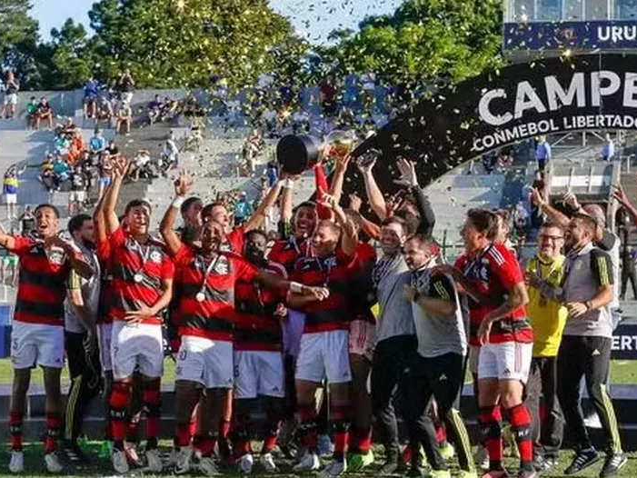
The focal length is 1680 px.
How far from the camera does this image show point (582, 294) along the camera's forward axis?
12.8 meters

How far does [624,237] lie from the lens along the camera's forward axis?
29.2 metres

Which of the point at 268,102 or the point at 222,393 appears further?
the point at 268,102

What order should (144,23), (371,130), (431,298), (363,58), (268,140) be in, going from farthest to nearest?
(268,140) → (363,58) → (144,23) → (371,130) → (431,298)

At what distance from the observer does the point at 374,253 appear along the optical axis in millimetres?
13064

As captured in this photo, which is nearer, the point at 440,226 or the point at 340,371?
the point at 340,371

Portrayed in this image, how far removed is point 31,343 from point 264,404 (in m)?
1.91

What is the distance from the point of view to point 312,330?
42.2 feet

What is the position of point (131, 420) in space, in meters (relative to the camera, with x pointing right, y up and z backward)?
(-1.45, -1.40, -13.06)

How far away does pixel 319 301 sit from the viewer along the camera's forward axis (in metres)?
12.7

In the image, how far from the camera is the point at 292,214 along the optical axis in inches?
547

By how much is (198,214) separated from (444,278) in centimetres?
242

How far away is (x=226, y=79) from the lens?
21.2m

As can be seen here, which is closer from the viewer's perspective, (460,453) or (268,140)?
(460,453)

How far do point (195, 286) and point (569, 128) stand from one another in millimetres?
3741

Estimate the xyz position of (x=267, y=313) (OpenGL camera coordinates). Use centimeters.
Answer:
(-40, -58, -1322)

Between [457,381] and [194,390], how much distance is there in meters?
2.11

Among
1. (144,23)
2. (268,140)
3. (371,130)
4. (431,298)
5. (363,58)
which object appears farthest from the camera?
(268,140)

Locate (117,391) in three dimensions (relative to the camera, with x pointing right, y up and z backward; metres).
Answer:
(-1.52, -1.15, -12.77)

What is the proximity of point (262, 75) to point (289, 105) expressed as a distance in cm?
364

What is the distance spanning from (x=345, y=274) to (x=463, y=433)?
5.19 ft

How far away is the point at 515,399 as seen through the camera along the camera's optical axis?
11819 millimetres

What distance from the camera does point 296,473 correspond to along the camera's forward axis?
12810 mm
